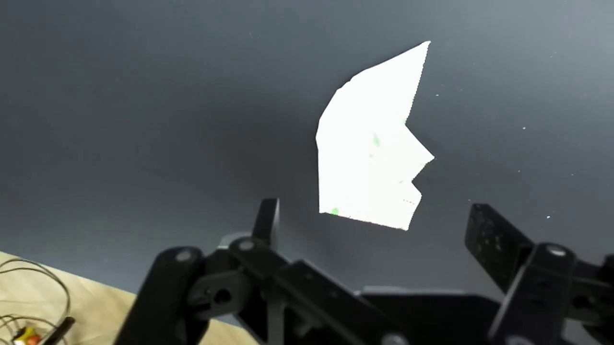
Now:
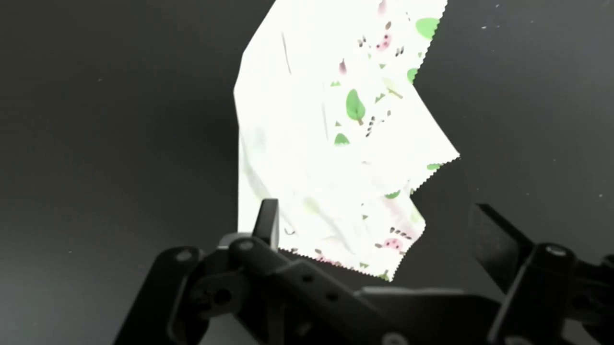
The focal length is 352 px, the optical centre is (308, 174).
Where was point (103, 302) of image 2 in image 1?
hidden
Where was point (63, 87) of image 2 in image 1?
[232, 144]
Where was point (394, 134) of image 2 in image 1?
[398, 150]
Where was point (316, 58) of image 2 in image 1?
[355, 118]
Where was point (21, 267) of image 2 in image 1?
[204, 239]
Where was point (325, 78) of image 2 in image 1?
[360, 127]
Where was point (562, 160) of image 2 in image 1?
[492, 154]
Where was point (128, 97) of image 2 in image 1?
[263, 145]
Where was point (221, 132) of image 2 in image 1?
[309, 158]
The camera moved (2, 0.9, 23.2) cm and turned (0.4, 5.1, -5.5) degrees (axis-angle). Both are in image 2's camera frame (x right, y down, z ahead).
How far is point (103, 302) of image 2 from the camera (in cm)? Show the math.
In image 1: hidden, so can't triangulate
Depth ≈ 30.6 cm
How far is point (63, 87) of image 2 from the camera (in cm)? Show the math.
In image 1: (232, 144)
Lens distortion: small
Corrected for the turn = (232, 144) rotated by (-0.4, -5.1, 5.5) degrees = (202, 137)
Shift in x = 202 - 63 = 139 px
Pixels from centre = 202 - 308 = -106 px
Depth = (focal length × move right - pixels from centre × move ahead) / shift = (352 × 2 - (-106) × 23.2) / 139 = (704 - (-2459.2)) / 139 = 3163.2 / 139 = 22.8 cm
